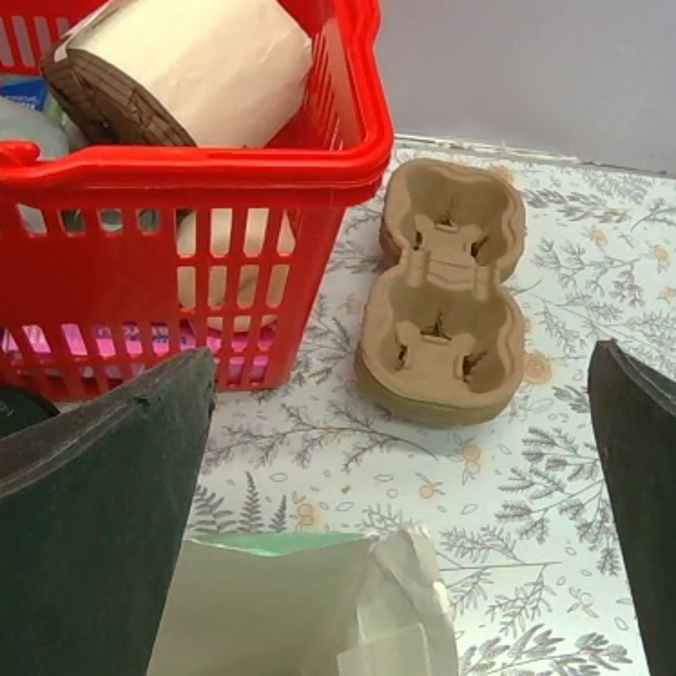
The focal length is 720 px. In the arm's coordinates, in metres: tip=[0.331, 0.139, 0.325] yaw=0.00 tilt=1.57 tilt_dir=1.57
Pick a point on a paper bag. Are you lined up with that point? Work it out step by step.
Paper bag: at (303, 629)
Where the gripper would land if it went straight down: (319, 669)
Gap right in the picture ≈ -0.012 m
Gap up in the picture ≈ -0.012 m (as if seen from straight overhead; perspective puts the point's pixel above the landing spot)
Picture right, in the arm's axes = (cos(yaw), sin(yaw)) = (cos(0.00), sin(0.00)) = (1.000, 0.000)
Picture up, in the arm's axes = (-sin(yaw), cos(yaw)) = (0.000, 1.000)
Move = gap right × picture right + gap up × picture up = -0.012 × (1.000, 0.000) + (-0.012) × (0.000, 1.000) = (-0.012, -0.012) m
Goal = tip + move = (0.331, 0.139) + (-0.012, -0.012) = (0.319, 0.127) m
Length of the move = √((-0.012)² + (-0.012)²) = 0.017 m
Lined up (within 0.02 m)? 0.017 < 0.02, so yes
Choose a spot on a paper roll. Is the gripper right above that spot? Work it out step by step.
Paper roll: at (222, 216)
Where the gripper would land if it went straight down: (319, 669)
Gap right in the picture ≈ -0.064 m
Gap up in the picture ≈ 0.136 m
Picture right, in the arm's axes = (cos(yaw), sin(yaw)) = (cos(0.00), sin(0.00)) = (1.000, 0.000)
Picture up, in the arm's axes = (-sin(yaw), cos(yaw)) = (0.000, 1.000)
Move = gap right × picture right + gap up × picture up = -0.064 × (1.000, 0.000) + 0.136 × (0.000, 1.000) = (-0.064, 0.136) m
Goal = tip + move = (0.331, 0.139) + (-0.064, 0.136) = (0.267, 0.275) m
Length of the move = √((-0.064)² + 0.136²) = 0.150 m
Lined up (within 0.02 m)? 0.150 ≥ 0.02, so no
